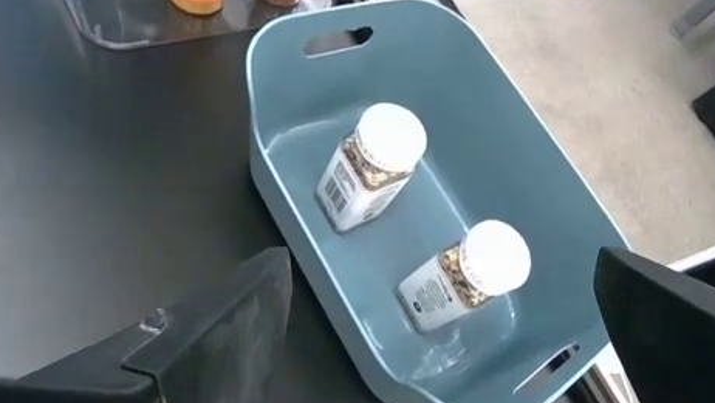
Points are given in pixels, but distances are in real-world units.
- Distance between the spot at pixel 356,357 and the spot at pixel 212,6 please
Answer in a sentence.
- From the spot at pixel 356,357 to the spot at pixel 212,6 it is 31.8 cm.
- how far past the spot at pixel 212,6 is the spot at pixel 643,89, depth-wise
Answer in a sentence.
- Depth-wise, the spot at pixel 643,89 exceeds the spot at pixel 212,6 by 178.3 cm.
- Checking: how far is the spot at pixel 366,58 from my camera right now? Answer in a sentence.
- The distance from the camera to the spot at pixel 366,58 comes out to 39.6 cm.
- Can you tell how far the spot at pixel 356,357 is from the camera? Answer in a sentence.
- As far as I can tell, the spot at pixel 356,357 is 33.1 cm from the camera.
